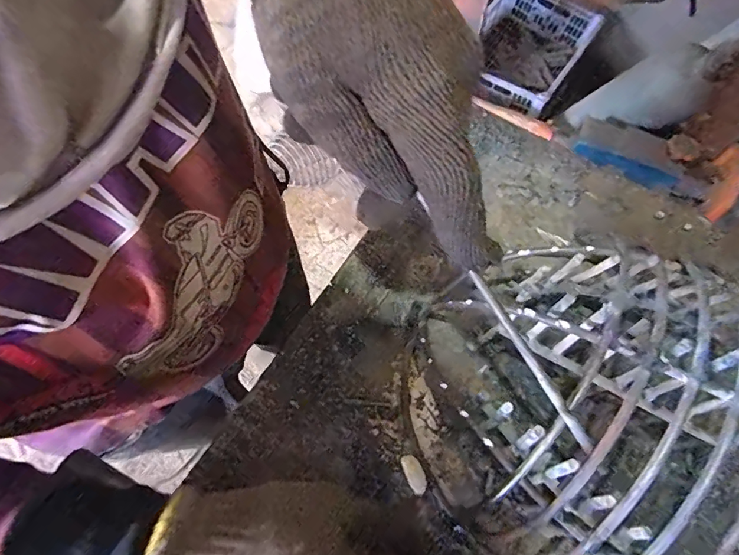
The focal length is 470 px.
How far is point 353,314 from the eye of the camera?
1.149 ft

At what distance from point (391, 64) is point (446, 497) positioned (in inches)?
10.36

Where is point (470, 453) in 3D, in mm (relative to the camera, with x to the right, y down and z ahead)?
(69, 120, 318)

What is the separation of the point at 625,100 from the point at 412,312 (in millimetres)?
1006

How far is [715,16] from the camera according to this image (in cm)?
130.0

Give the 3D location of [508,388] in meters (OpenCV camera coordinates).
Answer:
(0.100, 0.080, 0.335)

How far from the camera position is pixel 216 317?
29.1 cm

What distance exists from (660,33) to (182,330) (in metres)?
1.733

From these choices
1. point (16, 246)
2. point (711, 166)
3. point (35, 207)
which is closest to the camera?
point (35, 207)

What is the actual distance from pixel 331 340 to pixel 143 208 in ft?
0.533

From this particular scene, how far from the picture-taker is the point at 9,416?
264mm

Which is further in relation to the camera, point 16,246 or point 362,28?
point 16,246

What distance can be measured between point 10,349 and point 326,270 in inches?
44.53

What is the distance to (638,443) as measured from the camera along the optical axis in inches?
12.70

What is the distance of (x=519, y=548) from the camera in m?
0.295

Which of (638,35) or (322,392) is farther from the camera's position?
(638,35)

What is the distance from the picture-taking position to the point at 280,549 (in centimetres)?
19.6

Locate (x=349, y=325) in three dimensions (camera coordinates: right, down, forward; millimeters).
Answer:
(-15, 36, 346)

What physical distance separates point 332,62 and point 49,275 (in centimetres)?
15.4

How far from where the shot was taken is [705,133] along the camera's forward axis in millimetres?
1043

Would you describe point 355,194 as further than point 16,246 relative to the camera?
Yes

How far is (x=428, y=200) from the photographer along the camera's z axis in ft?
0.644

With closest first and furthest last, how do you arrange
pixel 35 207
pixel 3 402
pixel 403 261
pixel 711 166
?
pixel 35 207, pixel 3 402, pixel 403 261, pixel 711 166
